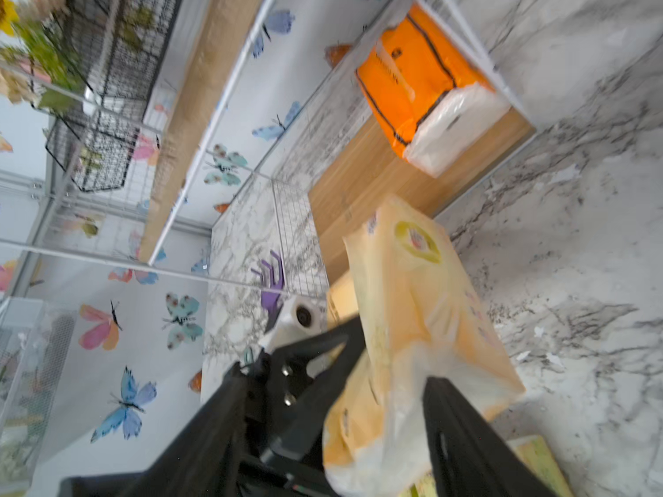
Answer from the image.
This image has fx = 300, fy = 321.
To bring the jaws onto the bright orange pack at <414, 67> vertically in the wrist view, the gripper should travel 9.1 centimetres up.
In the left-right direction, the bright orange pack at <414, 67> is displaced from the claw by 7.9 centimetres right.
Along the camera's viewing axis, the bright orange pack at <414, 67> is 27.7 centimetres out.
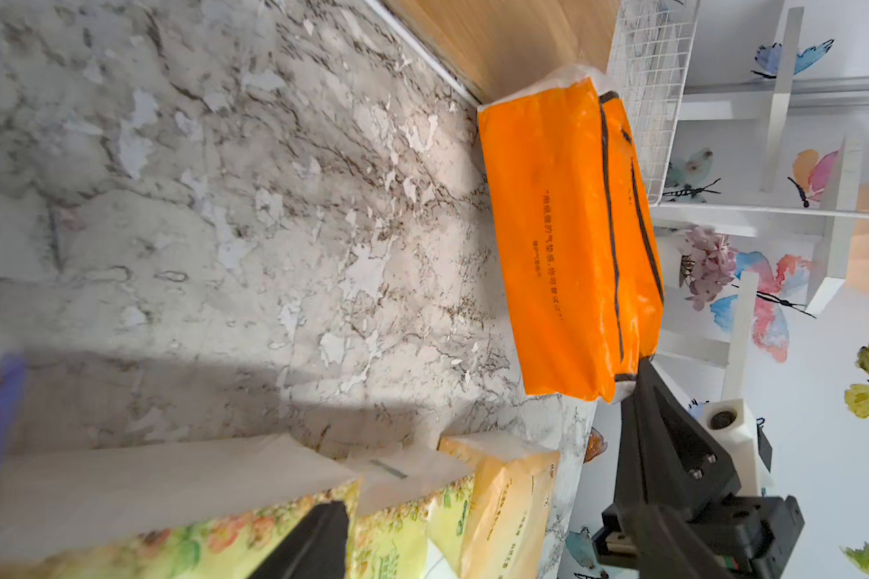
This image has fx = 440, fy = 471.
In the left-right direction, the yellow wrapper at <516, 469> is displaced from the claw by 1.7 centimetres right.
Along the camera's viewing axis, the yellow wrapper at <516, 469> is 27.7 centimetres out.
